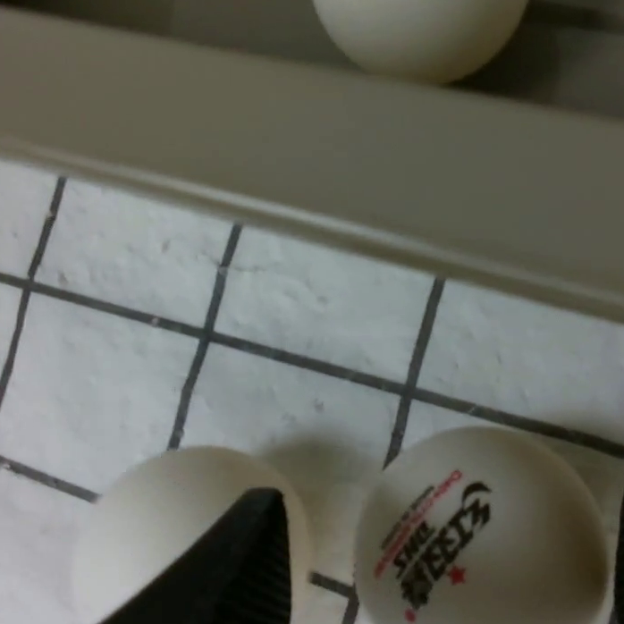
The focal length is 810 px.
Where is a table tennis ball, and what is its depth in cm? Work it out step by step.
Position in the image: (426, 41)
Edges: (333, 41), (506, 41)
Span in the image = 506 - 333 = 173 px
Real span ≈ 3.1 cm
Depth = focal length · real span / span in the image = 810 · 3.1 / 173 = 14.5 cm
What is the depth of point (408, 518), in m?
0.12
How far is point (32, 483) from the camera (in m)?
0.18
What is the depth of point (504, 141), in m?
0.07
